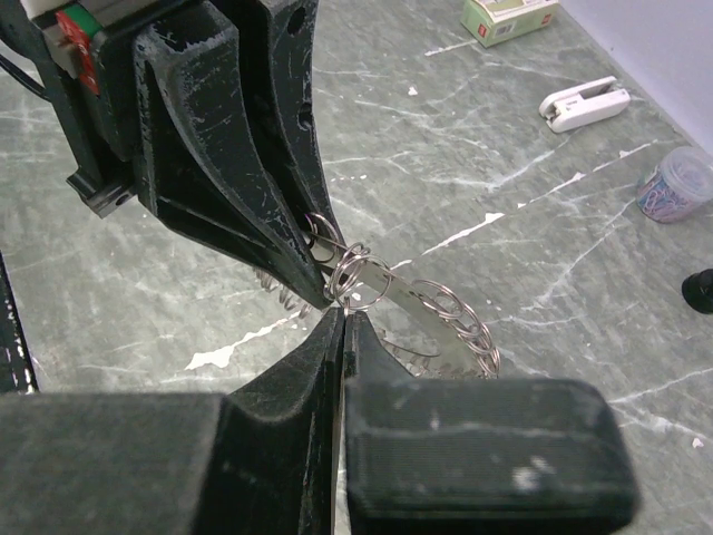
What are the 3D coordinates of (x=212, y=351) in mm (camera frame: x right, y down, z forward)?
(-125, 71, 357)

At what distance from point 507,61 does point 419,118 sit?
0.157 m

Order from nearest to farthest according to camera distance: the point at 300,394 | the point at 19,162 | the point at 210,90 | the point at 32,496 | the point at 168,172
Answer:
the point at 32,496 → the point at 300,394 → the point at 210,90 → the point at 168,172 → the point at 19,162

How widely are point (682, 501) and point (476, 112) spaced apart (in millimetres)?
414

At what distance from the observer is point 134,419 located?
0.033 m

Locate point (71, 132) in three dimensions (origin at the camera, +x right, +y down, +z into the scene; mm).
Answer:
(-90, -41, 133)

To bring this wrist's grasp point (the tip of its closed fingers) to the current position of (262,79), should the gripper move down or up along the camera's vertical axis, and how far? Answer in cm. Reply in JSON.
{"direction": "up", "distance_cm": 7.0}

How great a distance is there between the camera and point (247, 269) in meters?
0.391

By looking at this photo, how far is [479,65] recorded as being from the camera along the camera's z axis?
0.532 metres

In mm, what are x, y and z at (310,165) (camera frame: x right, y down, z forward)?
(-19, -35, 155)

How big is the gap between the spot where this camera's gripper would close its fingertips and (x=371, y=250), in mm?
263

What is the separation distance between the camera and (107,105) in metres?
0.108

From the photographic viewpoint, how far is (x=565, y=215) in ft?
1.483

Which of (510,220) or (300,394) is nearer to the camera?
(300,394)

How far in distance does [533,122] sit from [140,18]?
19.17 inches

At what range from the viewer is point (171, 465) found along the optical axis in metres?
0.031

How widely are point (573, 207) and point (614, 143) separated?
4.56 inches

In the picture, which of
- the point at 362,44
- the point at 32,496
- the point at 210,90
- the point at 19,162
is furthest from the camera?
the point at 362,44

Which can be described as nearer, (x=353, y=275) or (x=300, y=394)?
(x=300, y=394)

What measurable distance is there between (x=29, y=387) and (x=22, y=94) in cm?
30.6

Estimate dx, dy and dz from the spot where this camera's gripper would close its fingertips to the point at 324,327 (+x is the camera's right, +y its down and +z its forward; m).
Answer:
(-0.008, 0.000, -0.029)

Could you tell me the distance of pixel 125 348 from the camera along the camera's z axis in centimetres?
35.1

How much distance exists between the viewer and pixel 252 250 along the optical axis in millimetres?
180

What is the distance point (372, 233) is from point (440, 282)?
7.9 cm

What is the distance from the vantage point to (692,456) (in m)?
0.363

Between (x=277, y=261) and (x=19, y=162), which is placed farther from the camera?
(x=19, y=162)

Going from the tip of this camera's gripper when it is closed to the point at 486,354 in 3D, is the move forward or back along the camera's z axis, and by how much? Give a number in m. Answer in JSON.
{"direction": "forward", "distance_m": 0.032}
